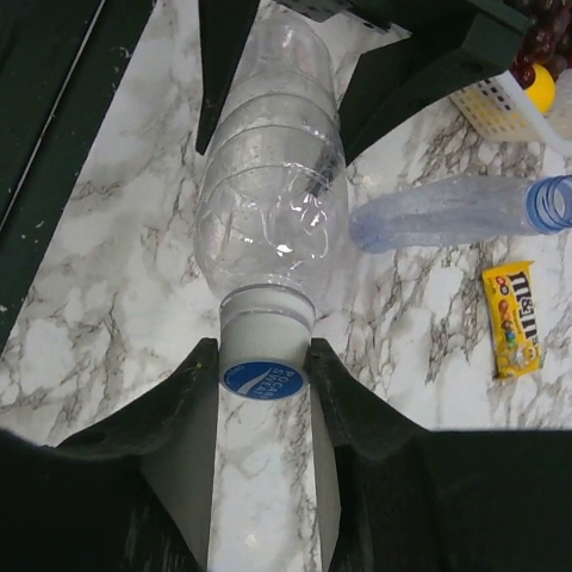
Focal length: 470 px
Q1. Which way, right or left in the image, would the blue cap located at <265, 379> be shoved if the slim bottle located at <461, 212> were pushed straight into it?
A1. left

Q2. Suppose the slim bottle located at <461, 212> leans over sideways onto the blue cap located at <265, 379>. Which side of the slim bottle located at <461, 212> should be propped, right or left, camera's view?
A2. left

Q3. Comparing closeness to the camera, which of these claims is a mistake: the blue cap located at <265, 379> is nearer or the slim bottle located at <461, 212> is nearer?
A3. the slim bottle is nearer

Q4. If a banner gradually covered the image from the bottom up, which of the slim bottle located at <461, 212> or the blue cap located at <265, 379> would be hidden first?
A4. the blue cap

